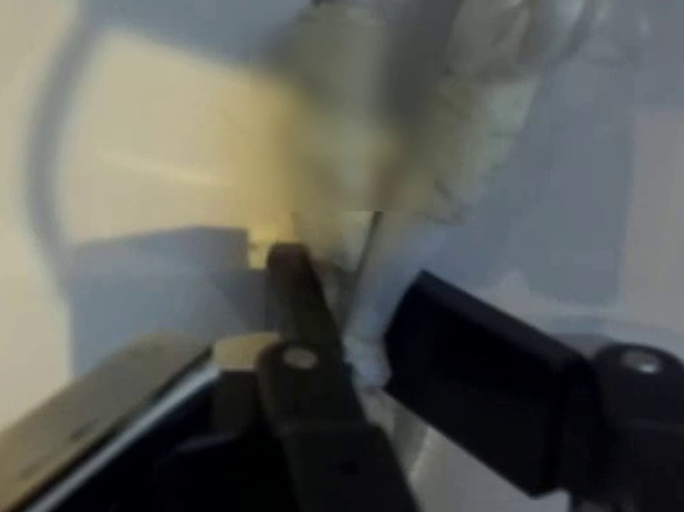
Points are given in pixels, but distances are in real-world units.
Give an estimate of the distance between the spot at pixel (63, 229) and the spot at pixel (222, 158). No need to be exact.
3 centimetres

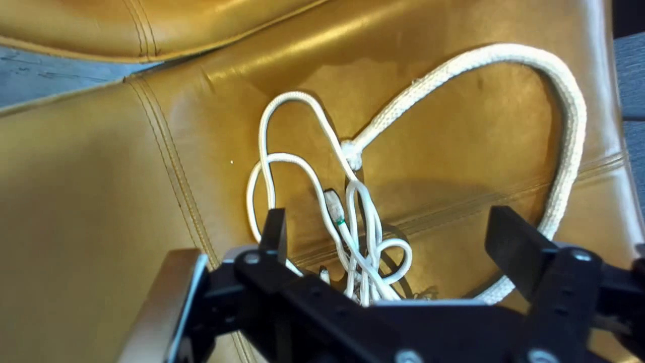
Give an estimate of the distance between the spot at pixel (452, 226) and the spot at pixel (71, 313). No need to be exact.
30 centimetres

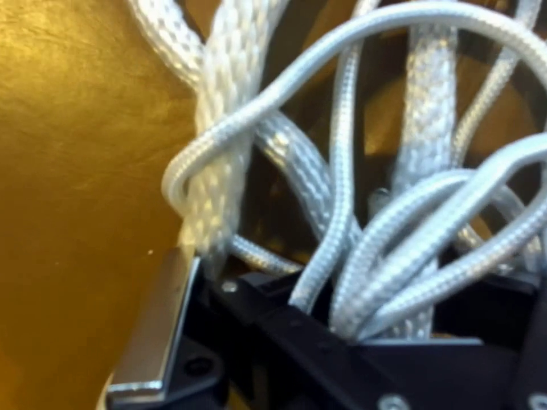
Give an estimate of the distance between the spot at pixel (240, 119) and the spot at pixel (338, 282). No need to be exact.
5 centimetres

